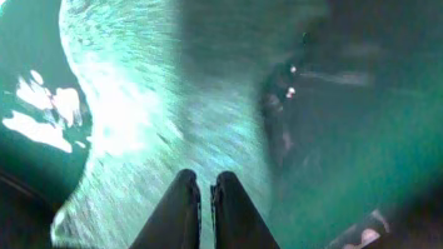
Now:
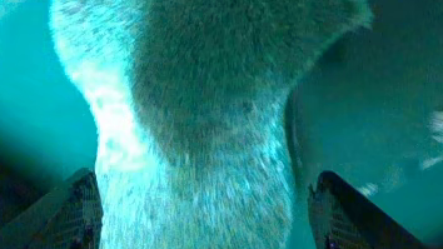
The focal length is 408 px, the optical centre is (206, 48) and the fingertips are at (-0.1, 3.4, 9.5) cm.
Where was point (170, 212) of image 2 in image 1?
[160, 185]
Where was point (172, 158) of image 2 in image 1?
[163, 135]
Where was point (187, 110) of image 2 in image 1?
[176, 91]
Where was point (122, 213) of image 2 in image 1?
[118, 194]
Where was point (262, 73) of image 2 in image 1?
[237, 58]
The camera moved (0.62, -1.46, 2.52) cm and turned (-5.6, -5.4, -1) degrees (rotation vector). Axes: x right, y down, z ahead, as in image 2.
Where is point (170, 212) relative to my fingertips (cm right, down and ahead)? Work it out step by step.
Same point in image 1: (160, 185)
Lens distortion: small
Corrected for the turn = (160, 185) rotated by (5.6, 5.4, 1) degrees = (197, 141)
Shift in y = 141 − 212 = -71 px
Pixels from centre = 141 − 48 = 93 px
Depth = (focal length × move down − pixels from centre × move ahead) ÷ shift = (408 × (-1.46) − 93 × 2.52) ÷ (-71) = (-595.68 − 234.36) ÷ (-71) = -830.04 ÷ (-71) = 11.7 cm
Right of the camera = (x − centre x) × depth ÷ focal length = (170 − 206) × 11.7 ÷ 408 = -1.0 cm
Down from the camera = (y − centre y) × depth ÷ focal length = (212 − 48) × 11.7 ÷ 408 = 4.7 cm
Offset = (right, down, depth) − fingertips = (-1.0, 4.7, 11.7) − (-0.1, 3.4, 9.5) = (-0.9, 1.3, 2.2) cm
Between the fingers? no
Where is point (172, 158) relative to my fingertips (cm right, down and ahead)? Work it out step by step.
Same point in image 1: (163, 135)
Lens distortion: small
Corrected for the turn = (163, 135) rotated by (5.6, 5.4, 1) degrees = (201, 93)
Shift in y = 93 − 158 = -65 px
Pixels from centre = 93 − 48 = 45 px
Depth = (focal length × move down − pixels from centre × move ahead) ÷ shift = (408 × (-1.46) − 45 × 2.52) ÷ (-65) = (-595.68 − 113.4) ÷ (-65) = -709.08 ÷ (-65) = 10.9 cm
Right of the camera = (x − centre x) × depth ÷ focal length = (172 − 206) × 10.9 ÷ 408 = -0.9 cm
Down from the camera = (y − centre y) × depth ÷ focal length = (158 − 48) × 10.9 ÷ 408 = 2.9 cm
Offset = (right, down, depth) − fingertips = (-0.9, 2.9, 10.9) − (-0.1, 3.4, 9.5) = (-0.8, -0.5, 1.4) cm
Between the fingers? maybe
